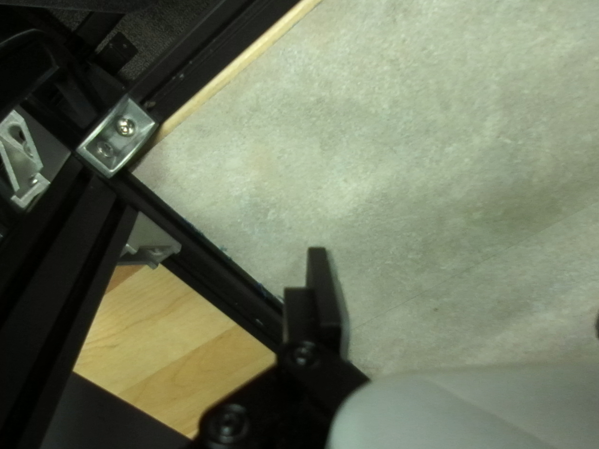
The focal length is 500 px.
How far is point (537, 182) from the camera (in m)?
0.251
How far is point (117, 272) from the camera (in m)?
0.294
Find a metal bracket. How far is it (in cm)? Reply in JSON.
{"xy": [124, 129], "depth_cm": 23.0}
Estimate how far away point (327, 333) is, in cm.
11.1
